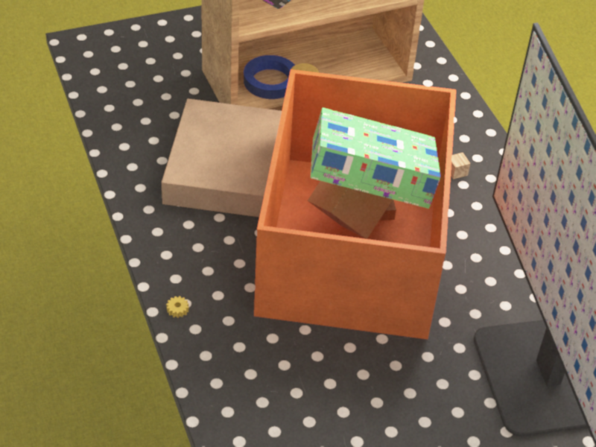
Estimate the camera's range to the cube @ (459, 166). 7.6 feet
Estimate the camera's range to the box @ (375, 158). 6.5 feet
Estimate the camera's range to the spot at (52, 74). 12.1 feet
